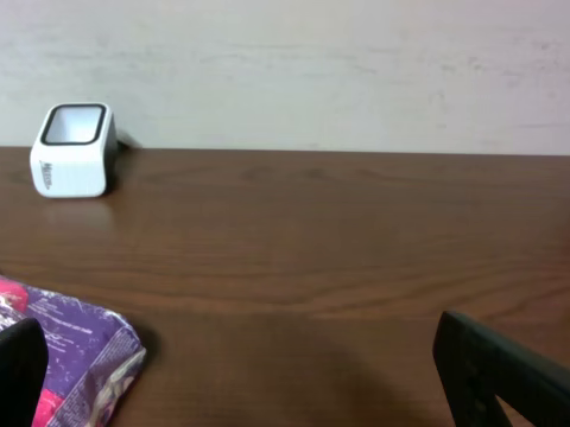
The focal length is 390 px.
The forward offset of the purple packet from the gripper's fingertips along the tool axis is 9 cm.
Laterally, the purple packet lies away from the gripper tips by 8 cm to the left.
